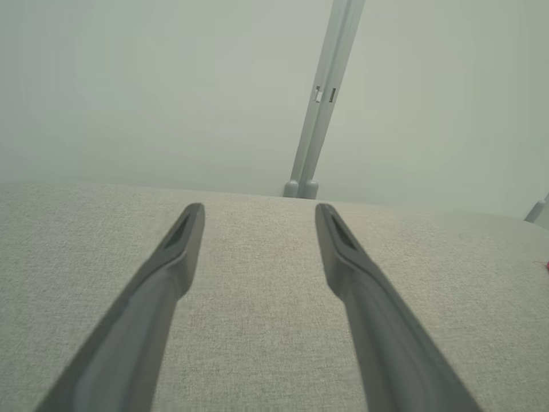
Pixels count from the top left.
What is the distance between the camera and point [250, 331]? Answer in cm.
Approx. 23.0 cm.
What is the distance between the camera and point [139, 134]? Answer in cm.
Approx. 59.5 cm.
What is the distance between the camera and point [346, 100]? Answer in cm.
Approx. 68.2 cm.
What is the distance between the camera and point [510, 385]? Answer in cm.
Approx. 24.2 cm.
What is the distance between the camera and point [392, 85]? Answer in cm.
Approx. 68.6 cm.
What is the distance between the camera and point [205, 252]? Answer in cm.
Approx. 29.4 cm.
